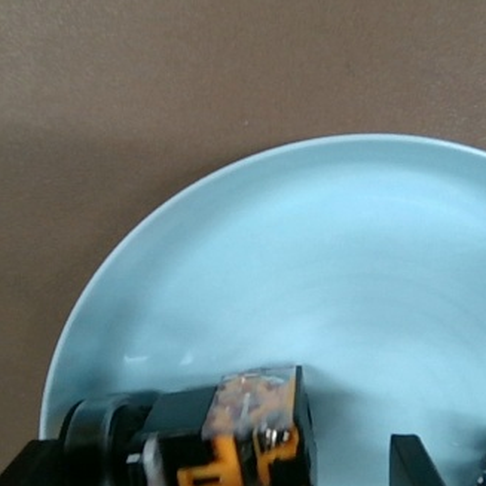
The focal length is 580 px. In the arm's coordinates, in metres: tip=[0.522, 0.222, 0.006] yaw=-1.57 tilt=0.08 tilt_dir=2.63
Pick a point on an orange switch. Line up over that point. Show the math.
Orange switch: pixel (210, 468)
Going straight down, the gripper lands at: (228, 450)
Error right in the image ≈ -0.002 m
Error up in the image ≈ 0.007 m (as if seen from straight overhead; perspective puts the point's pixel below the landing spot)
Image right, in the arm's axes = (cos(yaw), sin(yaw)) = (cos(-1.57), sin(-1.57)) = (0.001, -1.000)
Image up, in the arm's axes = (-sin(yaw), cos(yaw)) = (1.000, 0.001)
Move = error right × image right + error up × image up = -0.002 × (0.001, -1.000) + 0.007 × (1.000, 0.001) = (0.007, 0.002) m
Goal = tip + move = (0.522, 0.222) + (0.007, 0.002) = (0.529, 0.224) m
Distance to move = √(0.007² + 0.002²) = 0.007 m
Lined up to begin with (within 0.02 m)? 0.007 < 0.02, so yes
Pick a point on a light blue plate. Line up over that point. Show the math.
Light blue plate: pixel (409, 256)
Going straight down, the gripper lands at: (228, 450)
Error right in the image ≈ 0.053 m
Error up in the image ≈ 0.053 m
Image right, in the arm's axes = (cos(yaw), sin(yaw)) = (cos(-1.57), sin(-1.57)) = (0.001, -1.000)
Image up, in the arm's axes = (-sin(yaw), cos(yaw)) = (1.000, 0.001)
Move = error right × image right + error up × image up = 0.053 × (0.001, -1.000) + 0.053 × (1.000, 0.001) = (0.053, -0.053) m
Goal = tip + move = (0.522, 0.222) + (0.053, -0.053) = (0.575, 0.169) m
Distance to move = √(0.053² + (-0.053)²) = 0.075 m
Lined up to begin with (within 0.02 m)? 0.075 ≥ 0.02, so no
